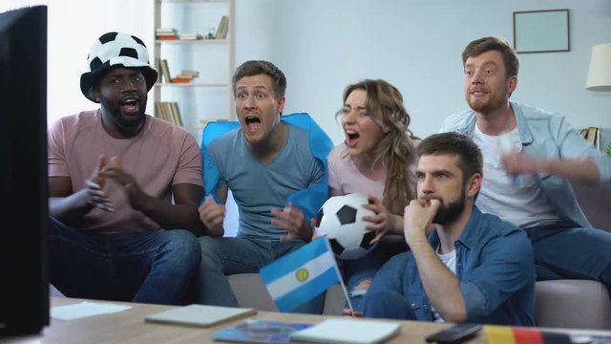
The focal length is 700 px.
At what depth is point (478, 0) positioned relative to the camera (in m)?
5.46

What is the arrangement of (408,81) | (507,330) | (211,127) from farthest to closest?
1. (408,81)
2. (211,127)
3. (507,330)

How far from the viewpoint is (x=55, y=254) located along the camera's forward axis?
2.31 metres

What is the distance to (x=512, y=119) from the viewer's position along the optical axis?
2.58 metres

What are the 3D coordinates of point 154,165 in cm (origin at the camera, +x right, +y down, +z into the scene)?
(-56, -2, 258)

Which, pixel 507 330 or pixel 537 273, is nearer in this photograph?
pixel 507 330

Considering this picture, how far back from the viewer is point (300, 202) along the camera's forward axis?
2.54m

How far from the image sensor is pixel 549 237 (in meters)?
2.36

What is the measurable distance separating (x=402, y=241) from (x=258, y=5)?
3.91 metres

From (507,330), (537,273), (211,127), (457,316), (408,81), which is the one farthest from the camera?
(408,81)

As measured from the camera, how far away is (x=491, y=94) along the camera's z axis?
2527 mm

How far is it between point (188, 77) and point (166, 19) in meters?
0.61

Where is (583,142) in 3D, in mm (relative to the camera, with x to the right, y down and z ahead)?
(957, -100, 2398)

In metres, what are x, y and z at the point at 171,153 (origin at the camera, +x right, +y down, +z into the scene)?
(-0.50, -0.07, 2.60)

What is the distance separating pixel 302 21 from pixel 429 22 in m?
1.04

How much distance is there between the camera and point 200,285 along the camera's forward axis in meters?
2.30

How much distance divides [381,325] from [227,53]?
4.97m

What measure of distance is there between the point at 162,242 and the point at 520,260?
3.75ft

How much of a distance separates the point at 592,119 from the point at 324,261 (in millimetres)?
4303

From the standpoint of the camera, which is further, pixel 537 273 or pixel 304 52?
pixel 304 52

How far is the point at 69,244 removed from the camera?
7.54 ft

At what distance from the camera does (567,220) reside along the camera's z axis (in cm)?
240

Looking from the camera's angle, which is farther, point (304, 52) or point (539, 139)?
point (304, 52)
